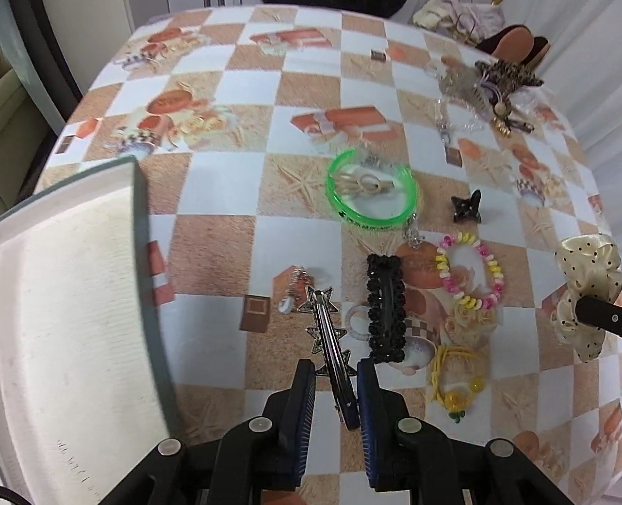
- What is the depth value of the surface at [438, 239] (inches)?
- 9.6in.
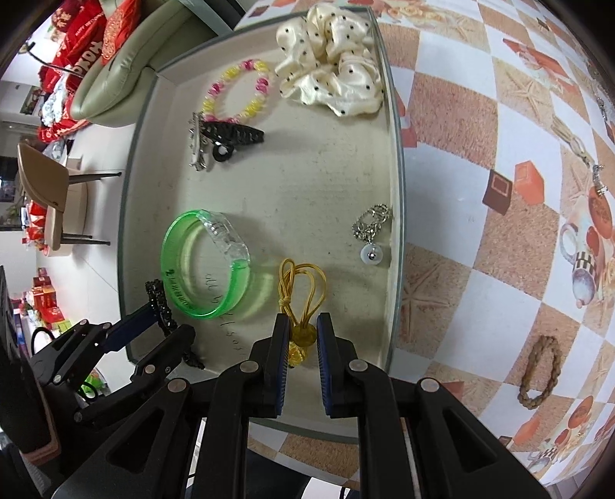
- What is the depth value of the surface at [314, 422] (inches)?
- 4.9in.
